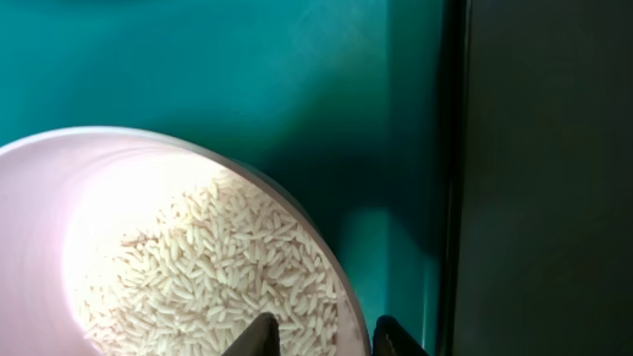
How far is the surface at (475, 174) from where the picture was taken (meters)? It's roughly 0.127 m from the lens.
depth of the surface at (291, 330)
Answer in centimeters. Maybe 12.5 cm.
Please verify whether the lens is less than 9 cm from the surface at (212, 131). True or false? False.
